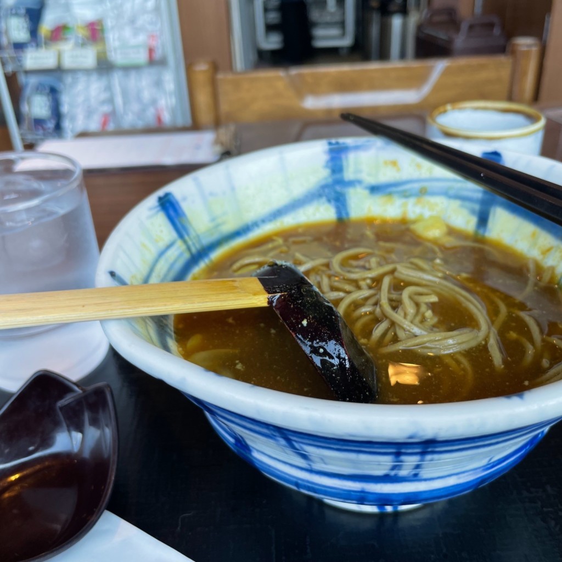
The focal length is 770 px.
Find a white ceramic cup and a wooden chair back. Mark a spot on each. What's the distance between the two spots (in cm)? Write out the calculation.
White ceramic cup: at (489, 124), depth: about 64.8 cm
Wooden chair back: at (361, 85), depth: about 76.5 cm
Gap across the image: about 11.3 cm
Depth gap = 76.5 - 64.8 = 11.7 cm
Total distance = sqrt(gap across the image^2 + depth gap^2) = sqrt(11.3^2 + 11.7^2) = 16.3 cm
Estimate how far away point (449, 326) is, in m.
0.475
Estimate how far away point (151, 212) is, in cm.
47.5
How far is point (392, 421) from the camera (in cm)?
36.4
